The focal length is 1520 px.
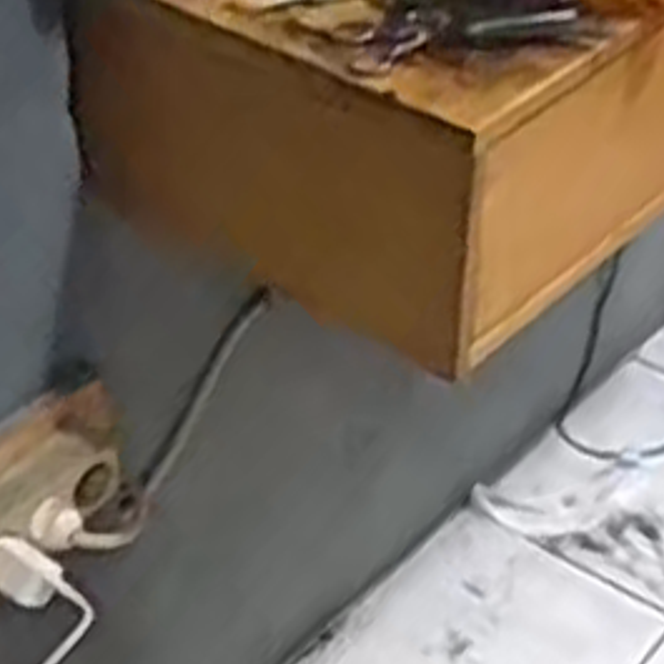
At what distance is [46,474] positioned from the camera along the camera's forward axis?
1.042 meters

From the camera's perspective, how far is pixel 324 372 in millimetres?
1746

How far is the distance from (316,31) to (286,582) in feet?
2.948

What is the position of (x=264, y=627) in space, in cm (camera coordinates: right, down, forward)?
(-7.4, 32.3, 165.9)

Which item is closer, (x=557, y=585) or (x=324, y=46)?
(x=324, y=46)

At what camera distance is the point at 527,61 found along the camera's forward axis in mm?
884

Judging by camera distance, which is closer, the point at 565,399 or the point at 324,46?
the point at 324,46

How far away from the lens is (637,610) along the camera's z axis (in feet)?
5.746

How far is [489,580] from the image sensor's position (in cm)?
177.9

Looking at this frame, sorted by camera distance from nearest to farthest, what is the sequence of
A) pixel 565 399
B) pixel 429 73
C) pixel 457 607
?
pixel 429 73
pixel 457 607
pixel 565 399

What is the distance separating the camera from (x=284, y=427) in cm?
170.0

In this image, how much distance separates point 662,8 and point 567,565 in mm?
968

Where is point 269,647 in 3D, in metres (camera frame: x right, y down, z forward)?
(-0.069, 0.345, 1.659)

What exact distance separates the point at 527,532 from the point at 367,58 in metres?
1.046

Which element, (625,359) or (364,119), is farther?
(625,359)

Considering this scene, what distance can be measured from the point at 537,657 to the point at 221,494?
39.4 cm

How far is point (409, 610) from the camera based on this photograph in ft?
5.644

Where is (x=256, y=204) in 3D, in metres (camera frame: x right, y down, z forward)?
(-0.051, -0.086, 1.020)

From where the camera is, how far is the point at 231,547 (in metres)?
1.661

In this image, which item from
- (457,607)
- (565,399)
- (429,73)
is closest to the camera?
(429,73)

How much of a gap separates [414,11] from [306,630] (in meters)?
0.928

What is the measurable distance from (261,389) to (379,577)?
0.851ft

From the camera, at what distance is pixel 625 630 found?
172.5cm
